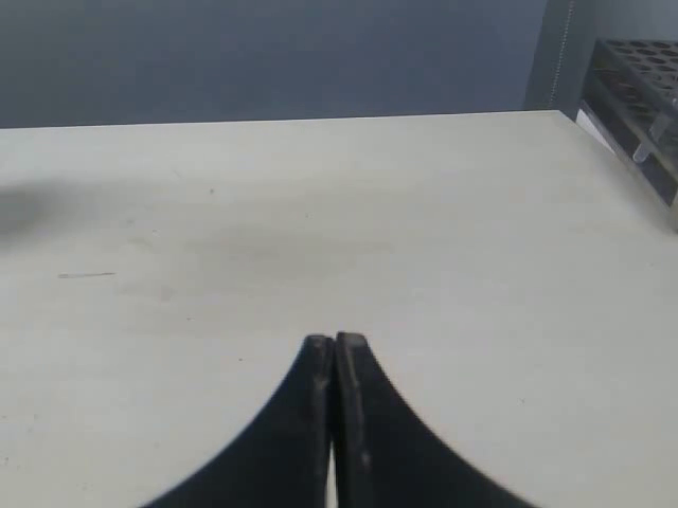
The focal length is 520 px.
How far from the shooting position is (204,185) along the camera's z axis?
1.761ft

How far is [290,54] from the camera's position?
92.1 centimetres

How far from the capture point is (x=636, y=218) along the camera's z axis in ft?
1.597

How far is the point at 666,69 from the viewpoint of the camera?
1.782ft

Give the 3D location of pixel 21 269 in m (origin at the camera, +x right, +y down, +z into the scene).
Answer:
(-0.254, 0.031, 0.423)

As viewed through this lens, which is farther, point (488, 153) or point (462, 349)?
point (488, 153)

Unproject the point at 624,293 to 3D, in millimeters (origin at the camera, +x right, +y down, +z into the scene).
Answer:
(218, 48, 402)

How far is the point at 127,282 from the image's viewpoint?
16.16 inches

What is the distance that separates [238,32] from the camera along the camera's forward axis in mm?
887

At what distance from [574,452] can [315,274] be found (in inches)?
8.45

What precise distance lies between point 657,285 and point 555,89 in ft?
2.401

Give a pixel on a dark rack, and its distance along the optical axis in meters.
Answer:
(640, 78), 0.523 meters

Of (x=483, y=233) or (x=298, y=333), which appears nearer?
(x=298, y=333)

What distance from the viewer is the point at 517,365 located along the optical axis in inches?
13.50

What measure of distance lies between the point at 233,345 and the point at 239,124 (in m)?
0.381

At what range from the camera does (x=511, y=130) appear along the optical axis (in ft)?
2.136

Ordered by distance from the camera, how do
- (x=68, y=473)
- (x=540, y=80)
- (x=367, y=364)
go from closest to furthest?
(x=367, y=364) → (x=68, y=473) → (x=540, y=80)

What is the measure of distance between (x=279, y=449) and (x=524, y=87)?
1.075 m
